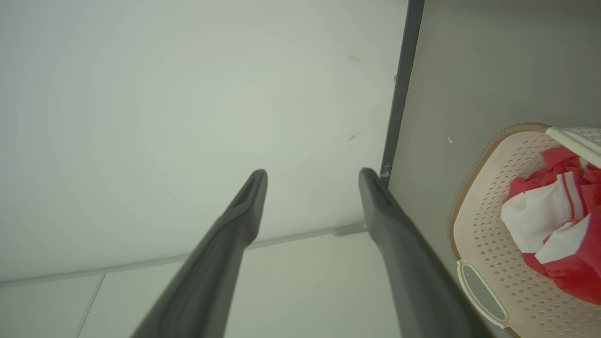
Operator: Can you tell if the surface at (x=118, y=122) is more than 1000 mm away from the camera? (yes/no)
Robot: No.
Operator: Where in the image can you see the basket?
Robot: (x=483, y=220)
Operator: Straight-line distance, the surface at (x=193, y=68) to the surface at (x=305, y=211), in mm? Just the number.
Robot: 690
